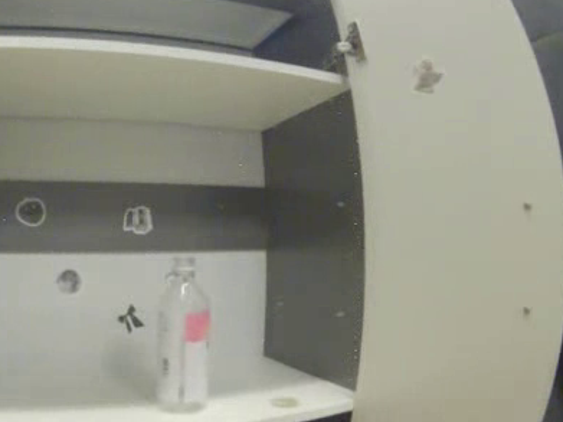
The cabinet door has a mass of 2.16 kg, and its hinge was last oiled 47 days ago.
From where this photo was taken, how far away is the surface at 205,156 (centimetres)? Say it as you would aloud.
seventy-nine centimetres
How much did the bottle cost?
Can't tell from the photo.
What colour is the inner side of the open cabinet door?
White or off-white.
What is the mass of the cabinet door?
The cabinet door has a mass of 2.16 kg.
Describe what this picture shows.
An open cabinet with white shelves and dark grey parts has a clear bottle standing on a lower shelf and a few stickers on its back wall.
